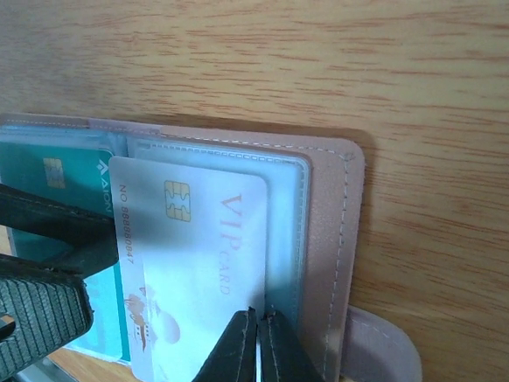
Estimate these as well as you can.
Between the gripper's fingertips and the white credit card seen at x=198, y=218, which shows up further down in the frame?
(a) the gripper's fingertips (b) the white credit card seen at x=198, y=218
(a)
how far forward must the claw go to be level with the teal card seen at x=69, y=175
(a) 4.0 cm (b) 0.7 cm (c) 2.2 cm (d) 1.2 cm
(a)
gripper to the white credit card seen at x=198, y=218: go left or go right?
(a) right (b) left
(b)
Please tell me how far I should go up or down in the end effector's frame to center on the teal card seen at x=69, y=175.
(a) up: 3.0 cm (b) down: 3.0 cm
(a)
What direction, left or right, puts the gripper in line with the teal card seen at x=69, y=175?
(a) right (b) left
(b)
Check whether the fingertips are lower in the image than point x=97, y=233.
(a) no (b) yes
(b)
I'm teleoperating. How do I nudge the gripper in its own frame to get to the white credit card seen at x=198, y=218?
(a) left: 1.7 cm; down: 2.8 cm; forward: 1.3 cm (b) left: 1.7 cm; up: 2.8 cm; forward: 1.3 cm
(b)
